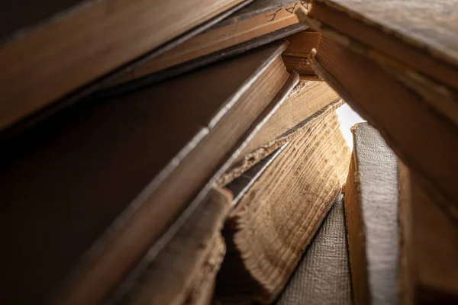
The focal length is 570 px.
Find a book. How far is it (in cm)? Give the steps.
Pixel: (282, 213)
Opposite edges: (230, 302), (336, 116)
Apparent size = √((336 - 230)² + (302 - 116)²) = 214 px
True size ≈ 15.0 cm
Depth = focal length × true size / apparent size = 570 × 15.0 / 214 = 40.0 cm
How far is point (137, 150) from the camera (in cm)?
31.2
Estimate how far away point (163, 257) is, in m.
0.305
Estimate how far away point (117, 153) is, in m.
0.312
